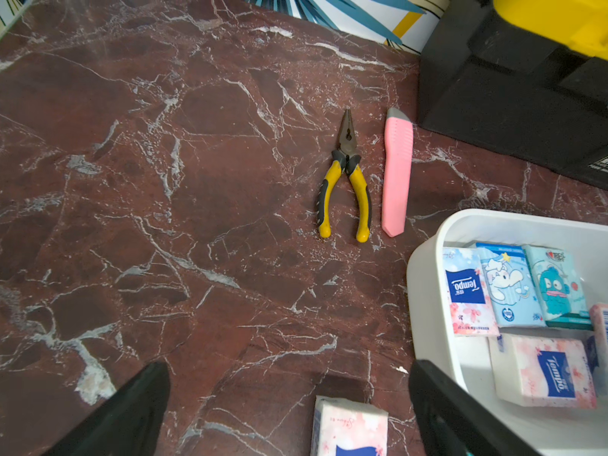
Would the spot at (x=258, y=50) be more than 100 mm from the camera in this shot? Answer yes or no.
yes

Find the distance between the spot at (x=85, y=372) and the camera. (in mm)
Maybe 183 mm.

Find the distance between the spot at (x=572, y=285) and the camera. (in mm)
That's 267 mm.

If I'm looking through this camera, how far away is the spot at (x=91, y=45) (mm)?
I'd say 280 mm.

